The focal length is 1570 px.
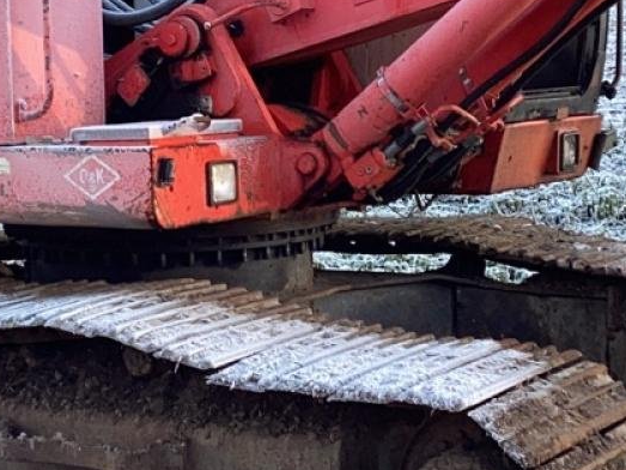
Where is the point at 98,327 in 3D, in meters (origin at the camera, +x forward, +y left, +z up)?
(4.15, 0.57, -0.25)

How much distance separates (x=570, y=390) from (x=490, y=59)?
115cm

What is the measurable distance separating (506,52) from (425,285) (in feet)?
4.52

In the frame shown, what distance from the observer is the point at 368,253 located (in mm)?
6212

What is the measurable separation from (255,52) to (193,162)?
1.88ft

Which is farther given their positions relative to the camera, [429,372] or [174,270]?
[174,270]

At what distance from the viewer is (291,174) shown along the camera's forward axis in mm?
4786

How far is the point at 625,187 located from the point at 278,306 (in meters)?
5.35

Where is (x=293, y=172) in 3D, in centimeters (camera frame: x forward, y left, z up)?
(479, 6, 19)

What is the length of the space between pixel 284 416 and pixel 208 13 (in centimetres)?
129

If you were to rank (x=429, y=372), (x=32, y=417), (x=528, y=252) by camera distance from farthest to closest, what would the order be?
(x=528, y=252)
(x=32, y=417)
(x=429, y=372)

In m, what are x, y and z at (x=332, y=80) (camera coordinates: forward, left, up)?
(5.04, -0.06, 0.49)

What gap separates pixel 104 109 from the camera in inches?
188

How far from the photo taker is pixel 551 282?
226 inches

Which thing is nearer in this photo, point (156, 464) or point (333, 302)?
point (156, 464)

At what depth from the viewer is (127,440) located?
4.47m

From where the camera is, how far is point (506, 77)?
4767 mm

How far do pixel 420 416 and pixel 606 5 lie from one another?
1.46m

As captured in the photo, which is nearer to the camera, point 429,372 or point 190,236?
point 429,372

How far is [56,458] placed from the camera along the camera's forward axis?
452 cm

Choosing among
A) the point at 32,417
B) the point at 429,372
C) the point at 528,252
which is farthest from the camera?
the point at 528,252

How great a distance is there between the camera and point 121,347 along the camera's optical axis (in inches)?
180

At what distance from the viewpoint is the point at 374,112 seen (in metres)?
4.66
